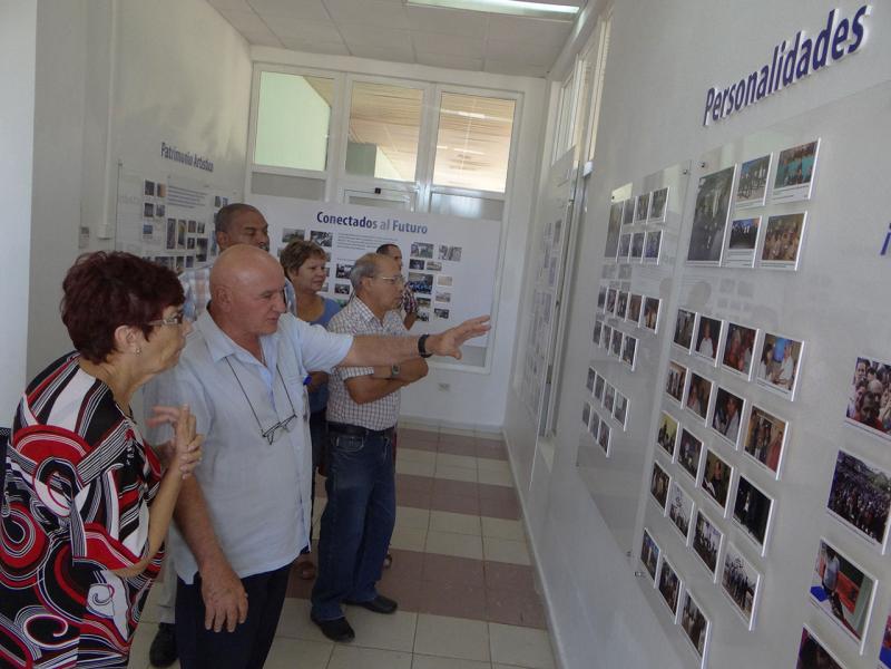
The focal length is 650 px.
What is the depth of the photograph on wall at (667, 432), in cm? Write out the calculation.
Edge pixels: (663, 413), (670, 456)
Actual size ≈ 11.6 cm
Apparent size = √((670 - 663)² + (456 - 413)²) = 44 px
Distance = focal length × actual size / apparent size = 650 × 11.6 / 44 = 171.4 cm
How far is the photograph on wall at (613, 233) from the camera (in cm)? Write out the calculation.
Edge pixels: (617, 202), (610, 257)
Actual size ≈ 22.1 cm
Apparent size = √((617 - 610)² + (257 - 202)²) = 55 px
Distance = focal length × actual size / apparent size = 650 × 22.1 / 55 = 261.2 cm
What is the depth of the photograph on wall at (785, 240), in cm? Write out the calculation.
Edge pixels: (788, 213), (779, 267)
Actual size ≈ 10.4 cm
Apparent size = √((788 - 779)² + (267 - 213)²) = 55 px
Distance = focal length × actual size / apparent size = 650 × 10.4 / 55 = 122.9 cm
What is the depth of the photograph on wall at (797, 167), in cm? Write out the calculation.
Edge pixels: (800, 144), (790, 201)
Actual size ≈ 10.7 cm
Apparent size = √((800 - 790)² + (201 - 144)²) = 58 px
Distance = focal length × actual size / apparent size = 650 × 10.7 / 58 = 119.9 cm
